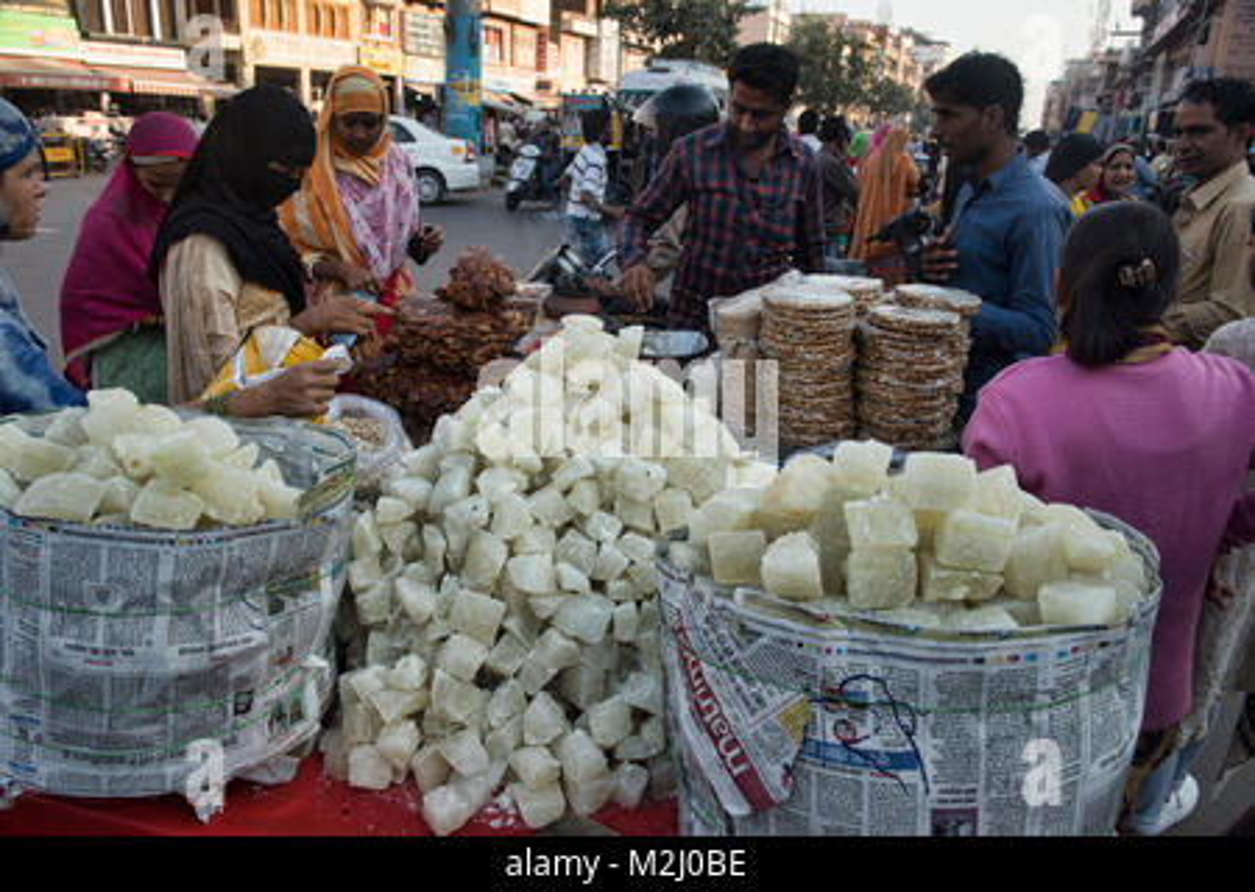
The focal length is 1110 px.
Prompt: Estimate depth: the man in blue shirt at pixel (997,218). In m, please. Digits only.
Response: 2.28

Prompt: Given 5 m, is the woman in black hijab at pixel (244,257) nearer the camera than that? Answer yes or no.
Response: yes

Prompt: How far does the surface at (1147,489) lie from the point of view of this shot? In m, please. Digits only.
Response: 1.48

